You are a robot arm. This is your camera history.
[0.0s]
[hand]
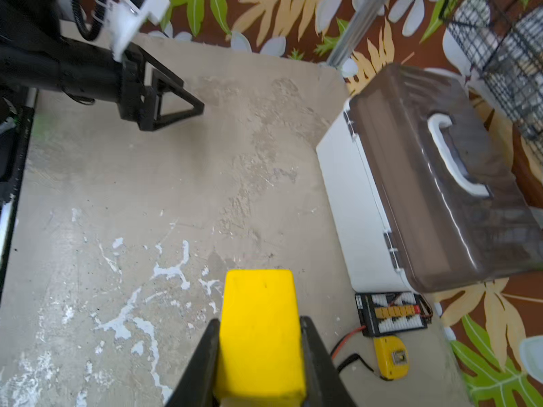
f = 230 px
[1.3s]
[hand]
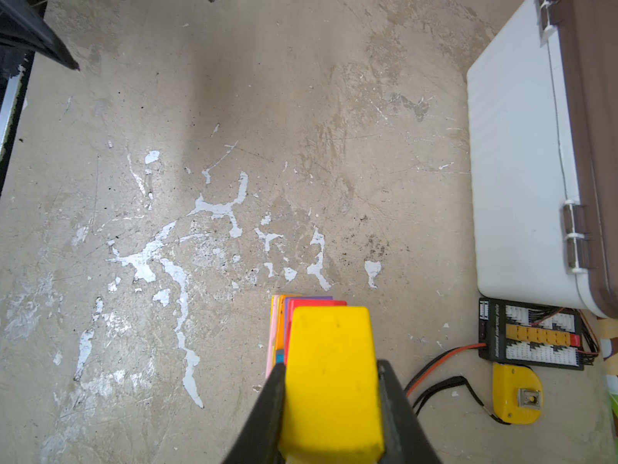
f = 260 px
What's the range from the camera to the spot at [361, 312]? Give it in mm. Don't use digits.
ninety-eight millimetres
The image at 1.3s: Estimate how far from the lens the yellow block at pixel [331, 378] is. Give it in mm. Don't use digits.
eighty-three millimetres
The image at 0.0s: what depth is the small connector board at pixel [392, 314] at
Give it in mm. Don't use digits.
four hundred thirty-four millimetres
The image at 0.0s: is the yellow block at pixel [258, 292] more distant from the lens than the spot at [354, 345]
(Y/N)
N
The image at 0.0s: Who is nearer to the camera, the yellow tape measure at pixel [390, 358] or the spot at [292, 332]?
the spot at [292, 332]
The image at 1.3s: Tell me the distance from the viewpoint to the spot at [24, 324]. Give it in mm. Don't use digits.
two hundred fifty-eight millimetres
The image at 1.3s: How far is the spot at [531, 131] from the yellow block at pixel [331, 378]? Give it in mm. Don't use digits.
three hundred ten millimetres
